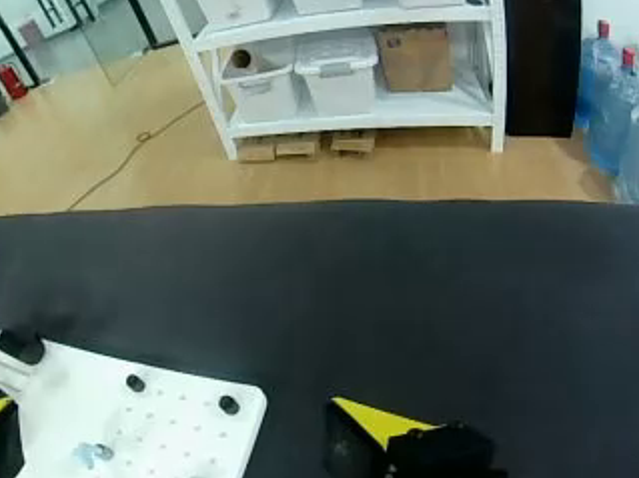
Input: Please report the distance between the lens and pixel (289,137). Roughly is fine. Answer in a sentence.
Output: I'd say 6 feet.
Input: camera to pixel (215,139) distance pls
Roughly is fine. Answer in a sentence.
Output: The camera is 7 feet from pixel (215,139).
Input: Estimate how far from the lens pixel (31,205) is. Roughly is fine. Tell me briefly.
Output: 6 feet from the camera.
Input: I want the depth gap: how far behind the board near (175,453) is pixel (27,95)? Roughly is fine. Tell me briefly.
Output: Approximately 10 feet.
